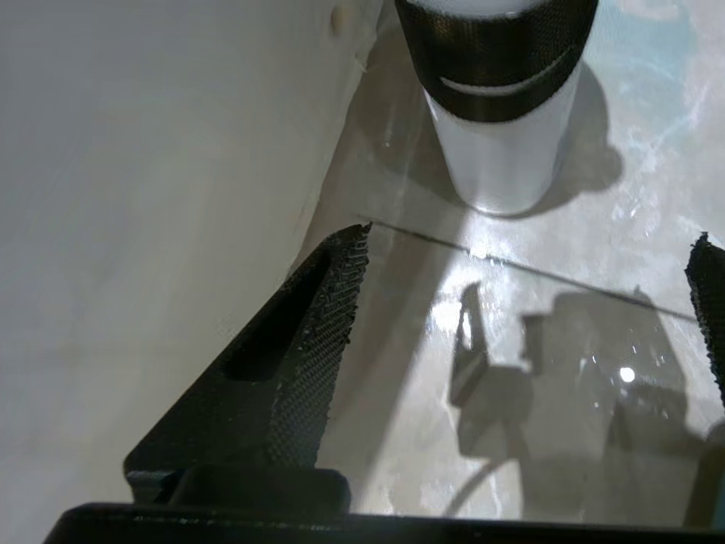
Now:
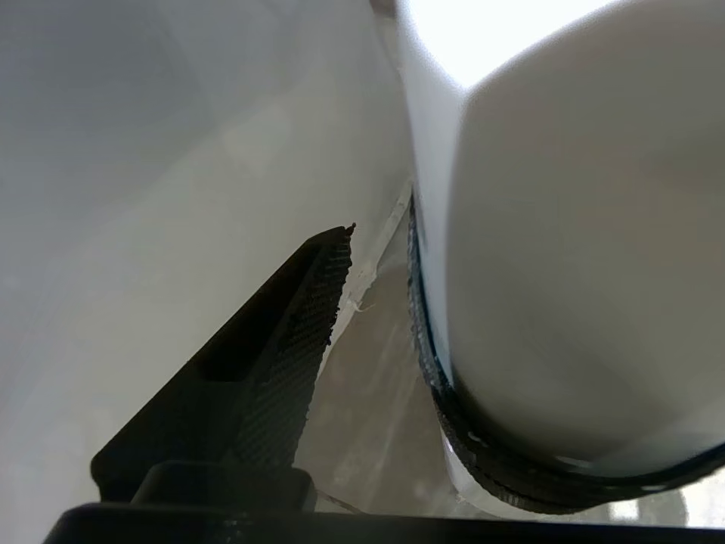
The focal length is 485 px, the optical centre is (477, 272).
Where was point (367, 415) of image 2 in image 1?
[386, 157]
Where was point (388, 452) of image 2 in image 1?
[406, 183]
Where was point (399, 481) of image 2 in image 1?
[418, 202]
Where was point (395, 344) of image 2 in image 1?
[400, 99]
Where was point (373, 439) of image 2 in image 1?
[394, 174]
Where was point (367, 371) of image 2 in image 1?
[380, 123]
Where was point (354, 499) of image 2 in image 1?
[386, 218]
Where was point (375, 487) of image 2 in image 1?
[401, 208]
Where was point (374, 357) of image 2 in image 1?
[384, 111]
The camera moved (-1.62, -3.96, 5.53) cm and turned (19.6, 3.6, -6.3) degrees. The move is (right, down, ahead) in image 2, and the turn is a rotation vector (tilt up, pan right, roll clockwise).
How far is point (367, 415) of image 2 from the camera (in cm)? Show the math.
In image 1: (386, 157)
Lens distortion: small
With the camera's turn undone = (386, 157) rotated by (-19.6, -3.6, 6.3) degrees = (360, 314)
Disparity in y = 314 − 415 = -101 px
Pixels from centre = 314 − 272 = 42 px
Depth = (focal length × move down − pixels from centre × move ahead) / disparity = (485 × (-3.96) − 42 × 5.53) / (-101) = (-1920.6 − 232.26) / (-101) = -2152.86 / (-101) = 21.3 cm
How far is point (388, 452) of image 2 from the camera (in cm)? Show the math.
In image 1: (406, 183)
Lens distortion: small
With the camera's turn undone = (406, 183) rotated by (-19.6, -3.6, 6.3) degrees = (376, 341)
Disparity in y = 341 − 452 = -111 px
Pixels from centre = 341 − 272 = 69 px
Depth = (focal length × move down − pixels from centre × move ahead) / disparity = (485 × (-3.96) − 69 × 5.53) / (-111) = (-1920.6 − 381.57) / (-111) = -2302.17 / (-111) = 20.7 cm
